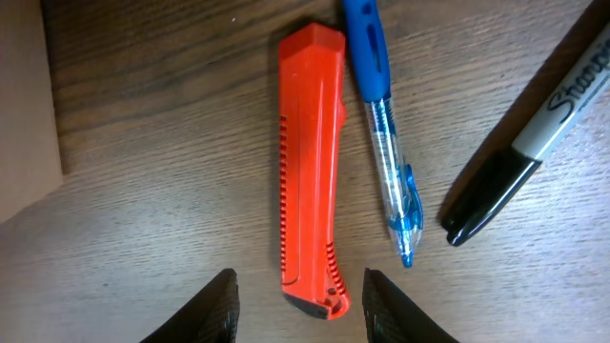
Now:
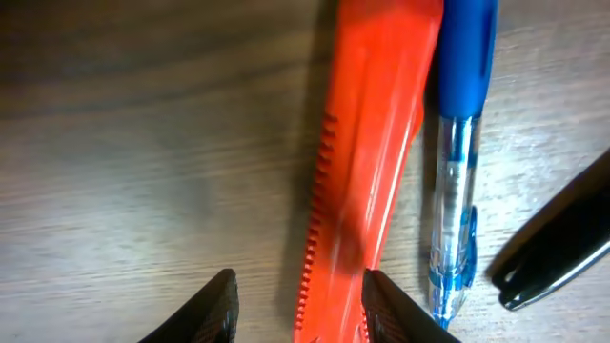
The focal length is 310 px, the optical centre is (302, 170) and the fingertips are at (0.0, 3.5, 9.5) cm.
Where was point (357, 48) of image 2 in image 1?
[291, 73]
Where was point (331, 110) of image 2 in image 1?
[281, 113]
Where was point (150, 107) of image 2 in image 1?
[174, 111]
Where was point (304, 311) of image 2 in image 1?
[285, 262]
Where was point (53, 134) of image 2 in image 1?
[117, 136]
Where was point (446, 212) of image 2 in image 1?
[386, 170]
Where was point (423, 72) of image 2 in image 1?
[338, 83]
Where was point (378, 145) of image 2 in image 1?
[315, 134]
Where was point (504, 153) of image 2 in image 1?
[427, 123]
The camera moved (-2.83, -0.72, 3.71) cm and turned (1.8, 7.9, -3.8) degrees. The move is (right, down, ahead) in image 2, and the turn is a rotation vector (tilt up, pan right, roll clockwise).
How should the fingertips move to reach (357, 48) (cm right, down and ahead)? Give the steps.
Same point in image 1: (291, 73)
Lens distortion: small
Without the rotation = (291, 73) rotated by (-1.8, -7.9, 3.8) degrees = (254, 80)
Parallax in x = 254 - 357 = -103 px
Pixels from centre = 254 - 302 = -48 px
Depth = (focal length * move right - pixels from centre * move ahead) / parallax = (310 * (-2.83) - (-48) * 3.71) / (-103) = (-877.3 - (-178.08)) / (-103) = -699.22 / (-103) = 6.8 cm
Right of the camera = (x - centre x) * depth / focal length = (357 - 302) * 6.8 / 310 = 1.2 cm
Down from the camera = (y - centre y) * depth / focal length = (48 - 170) * 6.8 / 310 = -2.7 cm
From the fingertips = (right, down, depth) - fingertips = (1.2, -2.7, 6.8) - (0.0, 3.5, 9.5) = (1.2, -6.2, -2.7) cm
If I closed now, would that point be between the fingertips? no
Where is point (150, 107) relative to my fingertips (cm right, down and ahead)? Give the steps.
Same point in image 1: (174, 111)
Lens distortion: small
Without the rotation = (174, 111) rotated by (-1.8, -7.9, 3.8) degrees = (126, 107)
Parallax in x = 126 - 150 = -24 px
Pixels from centre = 126 - 302 = -176 px
Depth = (focal length * move right - pixels from centre * move ahead) / parallax = (310 * (-2.83) - (-176) * 3.71) / (-24) = (-877.3 - (-652.96)) / (-24) = -224.34 / (-24) = 9.3 cm
Right of the camera = (x - centre x) * depth / focal length = (150 - 302) * 9.3 / 310 = -4.6 cm
Down from the camera = (y - centre y) * depth / focal length = (107 - 170) * 9.3 / 310 = -1.9 cm
From the fingertips = (right, down, depth) - fingertips = (-4.6, -1.9, 9.3) - (0.0, 3.5, 9.5) = (-4.6, -5.4, -0.2) cm
If I closed now, would that point be between the fingertips? no
